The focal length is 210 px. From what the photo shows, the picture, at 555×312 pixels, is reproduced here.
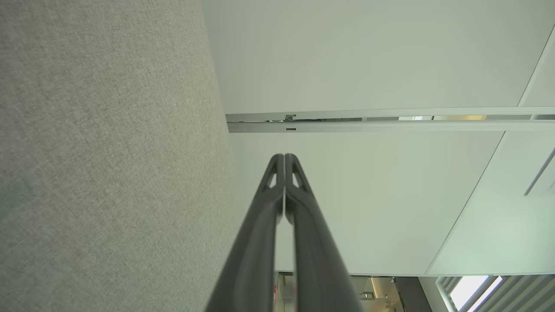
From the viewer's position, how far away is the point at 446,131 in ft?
2.148

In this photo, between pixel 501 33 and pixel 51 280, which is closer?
pixel 51 280

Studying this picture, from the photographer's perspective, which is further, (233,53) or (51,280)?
(233,53)

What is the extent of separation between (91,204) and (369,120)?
2.295ft

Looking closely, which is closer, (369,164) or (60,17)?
(60,17)

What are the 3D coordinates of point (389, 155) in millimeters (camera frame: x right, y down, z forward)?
(380, 23, 718)

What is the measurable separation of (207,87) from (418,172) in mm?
743

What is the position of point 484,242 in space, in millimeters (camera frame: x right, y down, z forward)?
(910, 411, 885)

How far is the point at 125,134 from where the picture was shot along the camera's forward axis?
0.181 meters

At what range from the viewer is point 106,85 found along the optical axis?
0.537 ft

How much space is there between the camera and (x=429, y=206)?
0.797 m

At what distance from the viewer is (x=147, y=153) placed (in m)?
0.206

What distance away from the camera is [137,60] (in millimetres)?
195

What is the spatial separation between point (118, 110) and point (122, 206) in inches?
3.24

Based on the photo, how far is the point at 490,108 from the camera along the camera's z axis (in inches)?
24.15

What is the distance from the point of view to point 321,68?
61.0 centimetres

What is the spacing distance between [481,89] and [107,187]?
86.0 centimetres

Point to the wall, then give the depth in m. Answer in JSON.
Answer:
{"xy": [368, 56], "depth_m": 0.581}
